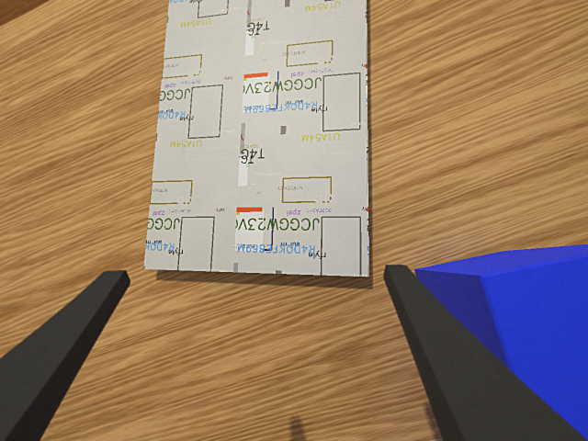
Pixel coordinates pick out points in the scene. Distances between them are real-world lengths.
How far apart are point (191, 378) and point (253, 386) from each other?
45 mm

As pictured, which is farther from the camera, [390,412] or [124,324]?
[124,324]

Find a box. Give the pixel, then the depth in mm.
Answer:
[526,317], 91 mm

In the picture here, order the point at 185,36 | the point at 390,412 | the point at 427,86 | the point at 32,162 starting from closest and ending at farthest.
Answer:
the point at 390,412 < the point at 427,86 < the point at 185,36 < the point at 32,162

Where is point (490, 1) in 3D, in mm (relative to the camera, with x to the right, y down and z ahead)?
(137, -153, 207)

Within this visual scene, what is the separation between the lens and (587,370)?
8.7 centimetres

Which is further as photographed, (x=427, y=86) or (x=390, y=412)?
(x=427, y=86)

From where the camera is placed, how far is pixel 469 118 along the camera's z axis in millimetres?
198

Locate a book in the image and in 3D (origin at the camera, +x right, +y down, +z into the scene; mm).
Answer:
(262, 139), at (-22, -58, 210)

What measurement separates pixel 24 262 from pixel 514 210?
0.370m

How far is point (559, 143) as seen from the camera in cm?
18.6

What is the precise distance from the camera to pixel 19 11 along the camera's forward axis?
1607 mm

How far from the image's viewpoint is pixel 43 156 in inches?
10.18

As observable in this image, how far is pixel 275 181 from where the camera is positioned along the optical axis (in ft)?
0.668

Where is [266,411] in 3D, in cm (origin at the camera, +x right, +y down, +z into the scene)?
(-1.8, 12.6, 19.5)

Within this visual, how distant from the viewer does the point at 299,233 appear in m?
0.195

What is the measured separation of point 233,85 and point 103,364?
0.752ft

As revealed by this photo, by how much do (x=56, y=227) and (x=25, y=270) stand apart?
0.044 meters

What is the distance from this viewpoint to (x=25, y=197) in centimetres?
25.6
